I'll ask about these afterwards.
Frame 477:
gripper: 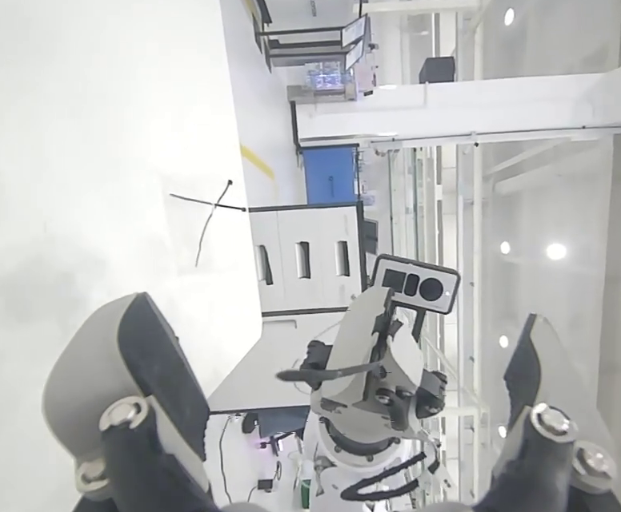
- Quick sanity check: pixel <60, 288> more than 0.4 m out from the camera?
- No
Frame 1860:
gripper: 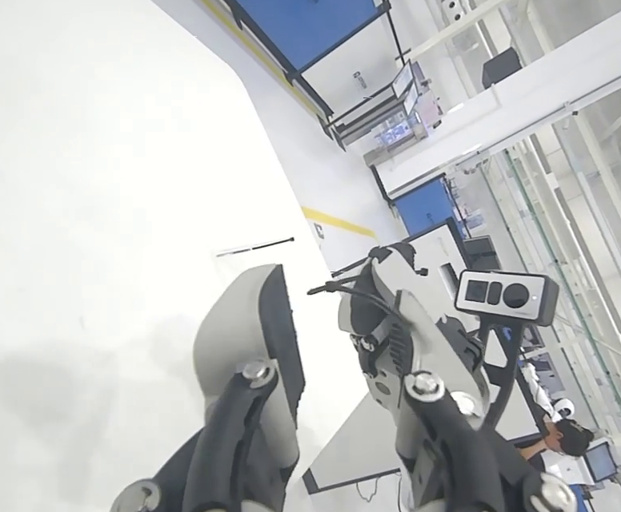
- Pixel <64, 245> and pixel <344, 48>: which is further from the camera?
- Pixel <344, 48>
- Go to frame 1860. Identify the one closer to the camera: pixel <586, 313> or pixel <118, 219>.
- Pixel <118, 219>
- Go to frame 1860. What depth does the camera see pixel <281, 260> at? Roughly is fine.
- 0.5 m
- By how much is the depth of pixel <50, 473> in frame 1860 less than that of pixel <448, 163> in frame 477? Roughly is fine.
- 4.9 m
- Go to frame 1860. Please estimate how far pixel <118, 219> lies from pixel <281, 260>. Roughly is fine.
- 0.2 m
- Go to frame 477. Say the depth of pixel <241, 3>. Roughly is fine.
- 2.8 m
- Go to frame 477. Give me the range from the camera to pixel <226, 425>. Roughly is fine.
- 2.2 m
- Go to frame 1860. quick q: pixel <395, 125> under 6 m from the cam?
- Yes
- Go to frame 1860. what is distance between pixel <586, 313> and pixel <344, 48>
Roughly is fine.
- 4.2 m
